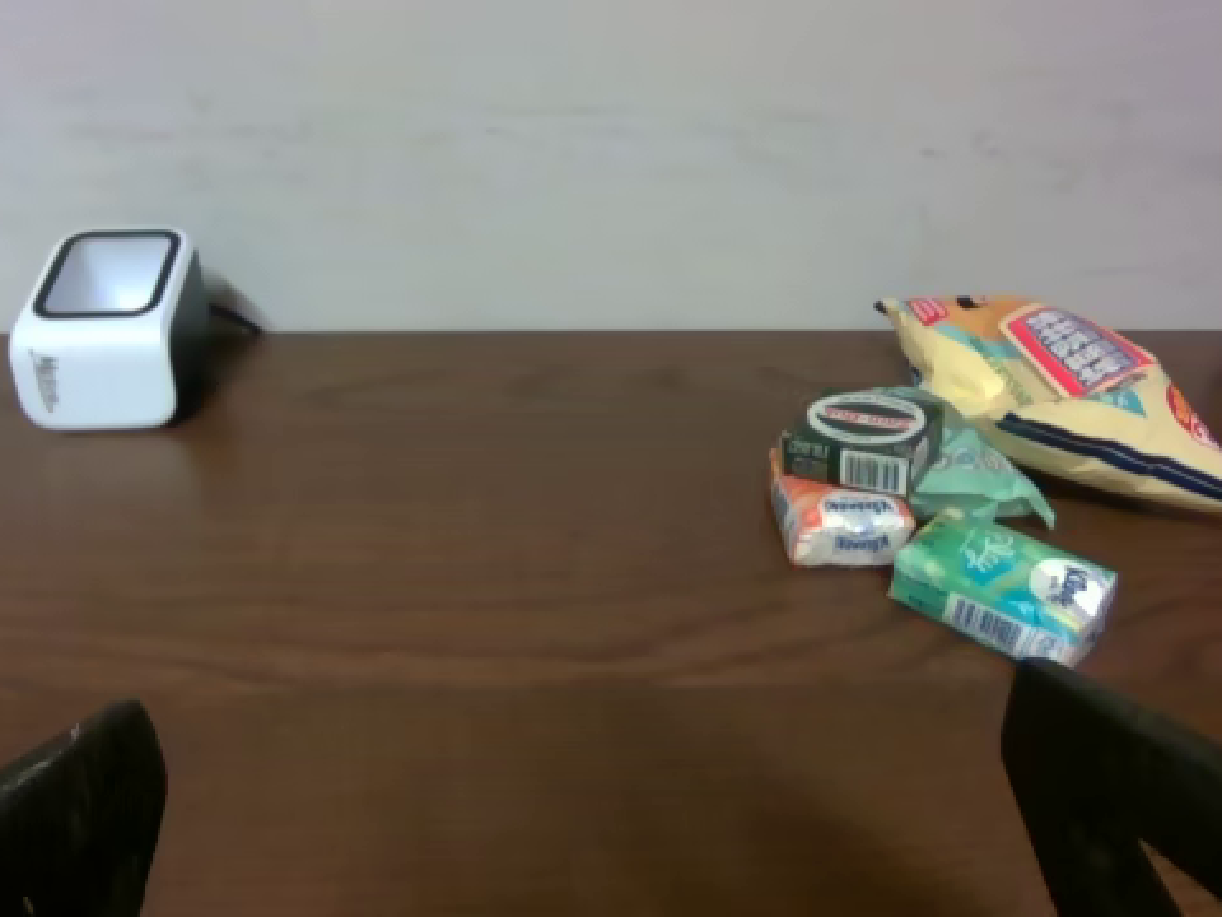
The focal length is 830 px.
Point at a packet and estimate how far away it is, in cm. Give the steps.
Position in the image: (1011, 589)
Edges: (979, 641), (1023, 534)
Apparent span = sqrt((1023 - 979)^2 + (641 - 534)^2) = 116 px
Real span: about 5.0 cm
Distance from the camera = focal length * real span / apparent span = 830 * 5.0 / 116 = 35.8 cm
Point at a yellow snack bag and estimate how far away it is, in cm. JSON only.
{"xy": [1052, 421], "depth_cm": 38.8}
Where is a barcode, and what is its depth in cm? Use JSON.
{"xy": [877, 472], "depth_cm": 38.5}
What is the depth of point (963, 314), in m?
0.521
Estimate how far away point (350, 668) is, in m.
0.329
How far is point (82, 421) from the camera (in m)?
0.479
